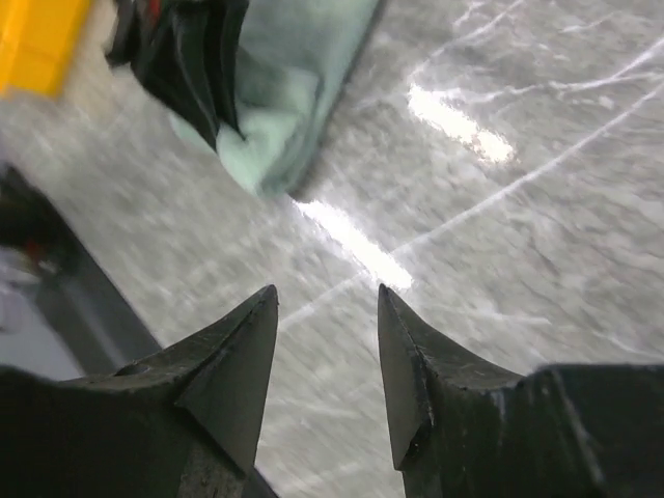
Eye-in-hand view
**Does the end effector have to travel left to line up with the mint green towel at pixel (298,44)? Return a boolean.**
True

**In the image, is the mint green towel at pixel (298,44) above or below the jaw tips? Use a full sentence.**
The mint green towel at pixel (298,44) appears above the jaw tips in the image.

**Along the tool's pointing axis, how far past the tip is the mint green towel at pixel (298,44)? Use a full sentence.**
Depth-wise, along the approach, the mint green towel at pixel (298,44) lies in front of the fingers by 260 mm.

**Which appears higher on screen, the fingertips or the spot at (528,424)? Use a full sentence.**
The fingertips are higher in the image.

